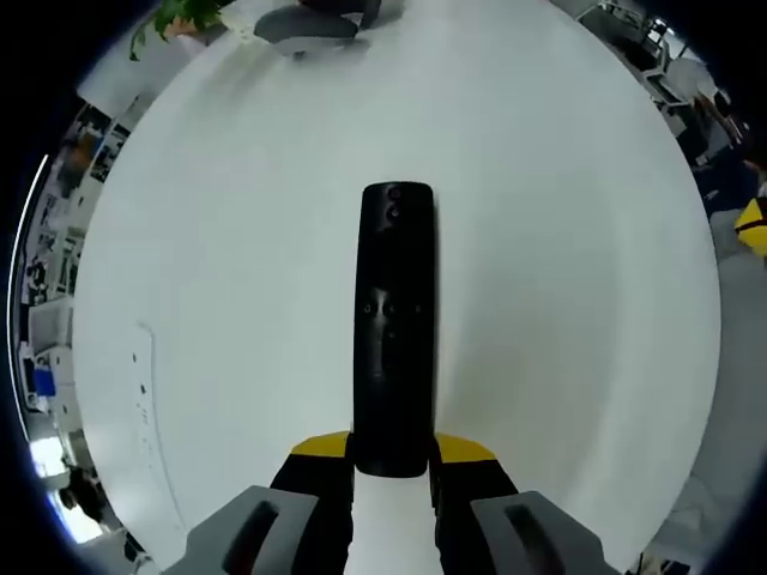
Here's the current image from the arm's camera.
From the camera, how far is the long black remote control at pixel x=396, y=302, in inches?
4.4 inches

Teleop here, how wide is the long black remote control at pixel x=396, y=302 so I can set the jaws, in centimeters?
3.6 centimeters

